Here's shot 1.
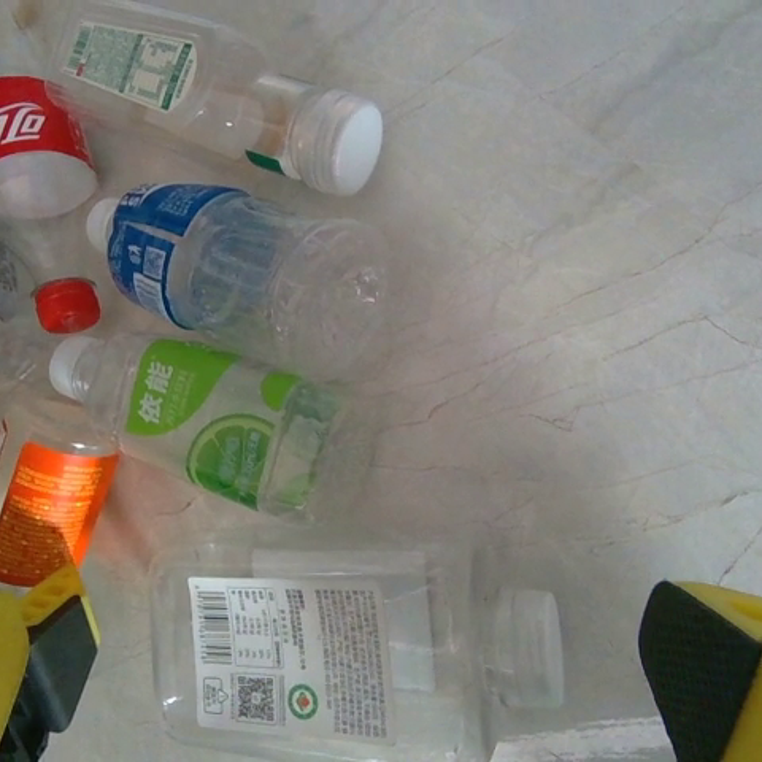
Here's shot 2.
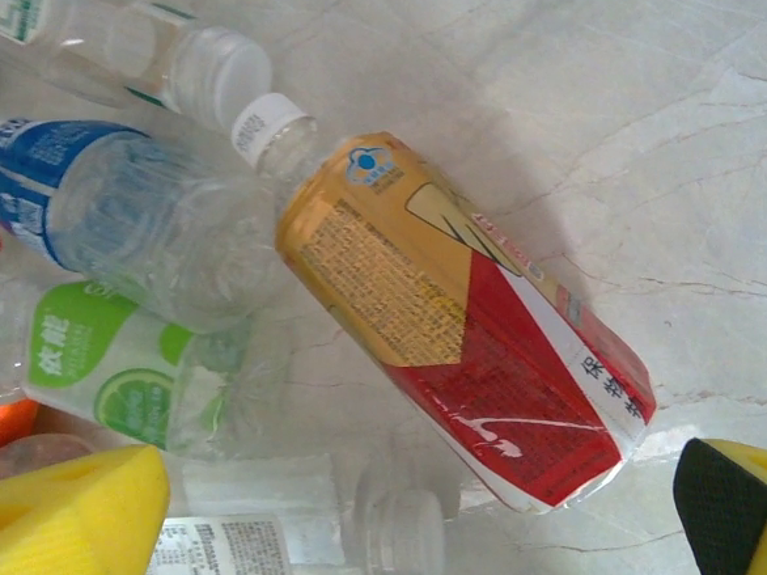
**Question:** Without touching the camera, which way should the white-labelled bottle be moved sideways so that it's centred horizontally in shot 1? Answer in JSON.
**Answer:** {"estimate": "right"}

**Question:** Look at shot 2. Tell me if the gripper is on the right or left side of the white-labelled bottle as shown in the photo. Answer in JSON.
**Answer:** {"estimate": "right"}

